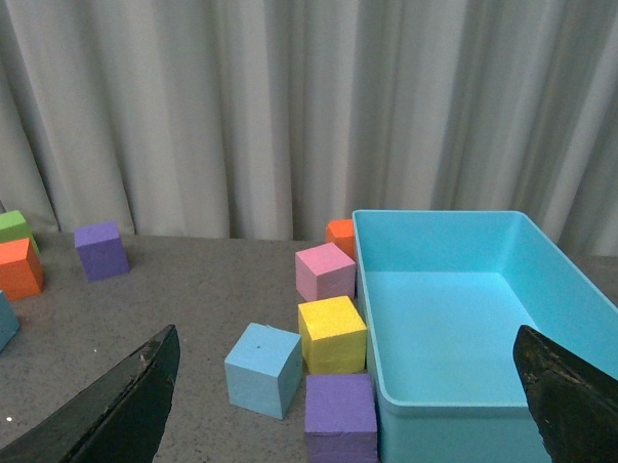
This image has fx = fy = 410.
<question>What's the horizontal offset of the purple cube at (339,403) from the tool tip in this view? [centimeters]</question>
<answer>Should be 2.1 centimetres right.</answer>
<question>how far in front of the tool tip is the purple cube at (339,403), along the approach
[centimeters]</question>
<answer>It's 15.4 centimetres.</answer>
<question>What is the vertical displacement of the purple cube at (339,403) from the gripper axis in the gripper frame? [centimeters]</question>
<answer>Just 21.7 centimetres down.</answer>
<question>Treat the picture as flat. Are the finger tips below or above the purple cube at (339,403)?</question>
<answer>In the picture, the finger tips are above the purple cube at (339,403).</answer>
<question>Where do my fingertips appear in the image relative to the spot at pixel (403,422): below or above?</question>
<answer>The fingertips appear above the spot at pixel (403,422) in the image.</answer>
